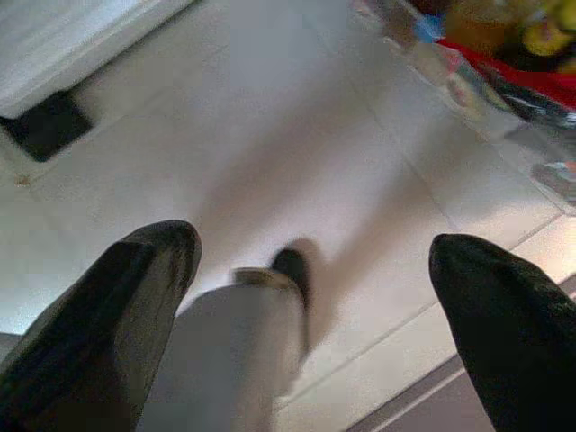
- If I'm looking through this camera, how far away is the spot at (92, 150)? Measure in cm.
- roughly 64 cm
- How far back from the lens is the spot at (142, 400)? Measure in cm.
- roughly 8 cm
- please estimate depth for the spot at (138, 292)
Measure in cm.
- roughly 7 cm
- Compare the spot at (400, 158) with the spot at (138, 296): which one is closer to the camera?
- the spot at (138, 296)
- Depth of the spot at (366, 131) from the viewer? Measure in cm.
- roughly 63 cm
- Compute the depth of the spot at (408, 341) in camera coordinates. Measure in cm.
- roughly 61 cm
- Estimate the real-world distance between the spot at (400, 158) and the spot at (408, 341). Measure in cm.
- roughly 31 cm
